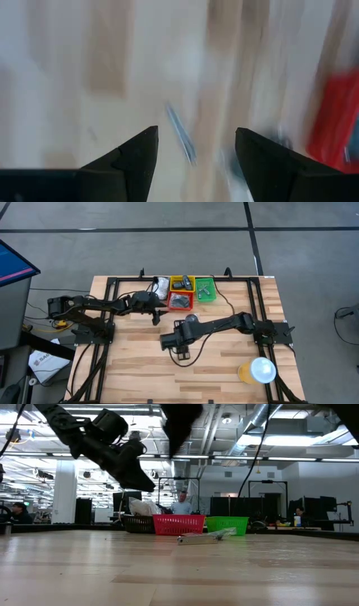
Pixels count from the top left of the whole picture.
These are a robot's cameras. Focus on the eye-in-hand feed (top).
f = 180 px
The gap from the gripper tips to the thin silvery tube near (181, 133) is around 142 mm.
